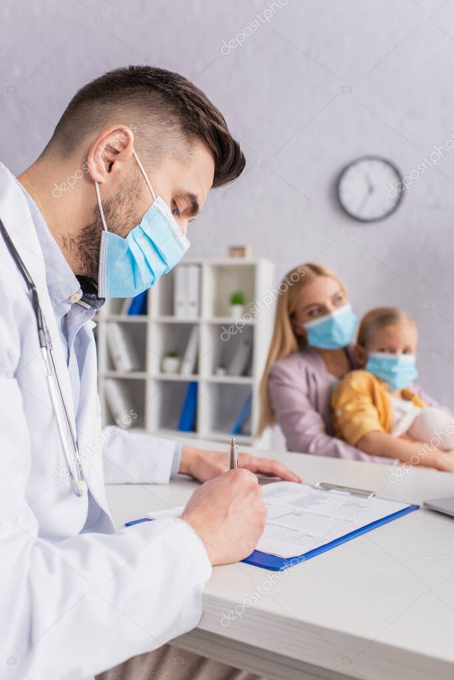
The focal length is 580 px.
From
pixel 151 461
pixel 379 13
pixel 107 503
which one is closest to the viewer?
pixel 107 503

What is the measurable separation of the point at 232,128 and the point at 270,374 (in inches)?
79.4

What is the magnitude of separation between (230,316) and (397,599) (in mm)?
2910

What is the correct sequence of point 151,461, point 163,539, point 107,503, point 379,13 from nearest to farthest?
point 163,539 → point 107,503 → point 151,461 → point 379,13

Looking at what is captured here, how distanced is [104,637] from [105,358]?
311 cm

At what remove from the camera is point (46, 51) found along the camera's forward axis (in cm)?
372

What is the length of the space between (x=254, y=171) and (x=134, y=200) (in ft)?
8.86

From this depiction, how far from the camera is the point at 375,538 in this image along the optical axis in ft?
2.73

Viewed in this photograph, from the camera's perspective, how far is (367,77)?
10.8ft

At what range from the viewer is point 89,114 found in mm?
1018

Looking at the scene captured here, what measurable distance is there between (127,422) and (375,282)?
5.68 feet

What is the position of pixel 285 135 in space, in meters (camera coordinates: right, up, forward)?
(0.35, 1.23, 3.48)

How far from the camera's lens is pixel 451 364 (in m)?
3.14

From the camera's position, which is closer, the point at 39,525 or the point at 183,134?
the point at 39,525

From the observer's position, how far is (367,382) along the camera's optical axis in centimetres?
208

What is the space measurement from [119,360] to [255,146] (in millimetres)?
1555

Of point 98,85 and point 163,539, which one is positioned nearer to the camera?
point 163,539

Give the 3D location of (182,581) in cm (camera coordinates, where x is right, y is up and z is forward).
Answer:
(-5, -27, 64)

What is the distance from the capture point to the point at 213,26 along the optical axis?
133 inches

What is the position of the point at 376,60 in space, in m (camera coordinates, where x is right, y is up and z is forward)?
(0.84, 1.57, 3.25)

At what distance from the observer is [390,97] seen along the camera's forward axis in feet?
10.7

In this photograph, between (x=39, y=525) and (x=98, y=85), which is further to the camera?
(x=98, y=85)

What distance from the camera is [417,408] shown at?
84.5 inches
